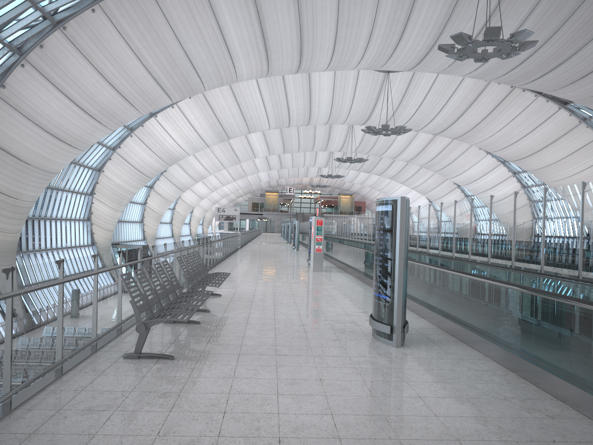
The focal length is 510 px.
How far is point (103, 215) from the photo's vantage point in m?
46.5

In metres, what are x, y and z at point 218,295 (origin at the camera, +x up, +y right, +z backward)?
(-1.48, -1.59, -10.47)

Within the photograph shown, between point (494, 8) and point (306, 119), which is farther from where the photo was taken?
point (306, 119)

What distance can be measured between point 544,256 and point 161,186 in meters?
59.0

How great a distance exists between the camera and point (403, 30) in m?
27.8

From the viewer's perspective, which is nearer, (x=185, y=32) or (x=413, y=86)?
(x=185, y=32)

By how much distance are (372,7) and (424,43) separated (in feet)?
15.3

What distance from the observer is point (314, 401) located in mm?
4300

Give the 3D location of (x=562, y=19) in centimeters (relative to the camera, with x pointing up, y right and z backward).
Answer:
(1039, 1363, -2636)

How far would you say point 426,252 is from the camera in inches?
548

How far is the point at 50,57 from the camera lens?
79.7ft

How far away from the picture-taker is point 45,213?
36409mm

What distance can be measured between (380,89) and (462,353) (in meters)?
39.7

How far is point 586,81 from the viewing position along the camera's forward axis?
30922mm

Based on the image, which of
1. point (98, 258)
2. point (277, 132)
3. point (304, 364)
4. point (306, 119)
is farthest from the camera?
point (277, 132)

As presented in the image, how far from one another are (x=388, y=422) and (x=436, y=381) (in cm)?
128

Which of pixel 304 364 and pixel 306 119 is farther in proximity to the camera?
pixel 306 119

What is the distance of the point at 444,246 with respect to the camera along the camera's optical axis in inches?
492

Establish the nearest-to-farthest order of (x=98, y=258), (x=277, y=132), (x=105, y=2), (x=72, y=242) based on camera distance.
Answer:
(x=98, y=258)
(x=105, y=2)
(x=72, y=242)
(x=277, y=132)

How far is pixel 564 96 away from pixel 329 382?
36.2 metres

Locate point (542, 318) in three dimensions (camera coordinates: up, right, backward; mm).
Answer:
(-946, 2431, -5067)

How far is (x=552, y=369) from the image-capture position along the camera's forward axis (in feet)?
15.9

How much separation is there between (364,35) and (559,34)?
10289 millimetres
